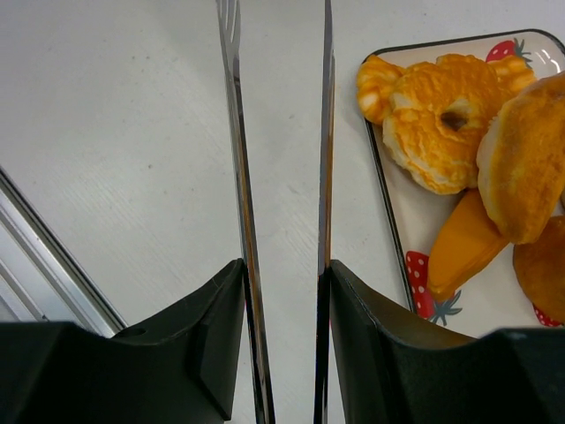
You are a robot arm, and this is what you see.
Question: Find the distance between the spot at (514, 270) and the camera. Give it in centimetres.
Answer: 37.7

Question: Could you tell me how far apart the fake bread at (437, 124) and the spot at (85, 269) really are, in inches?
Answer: 14.4

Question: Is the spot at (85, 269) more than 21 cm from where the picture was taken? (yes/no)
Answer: Yes

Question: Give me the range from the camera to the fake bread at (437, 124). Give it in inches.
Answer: 12.8

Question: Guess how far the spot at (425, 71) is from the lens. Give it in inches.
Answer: 12.7

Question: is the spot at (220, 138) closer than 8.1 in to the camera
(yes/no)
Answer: No

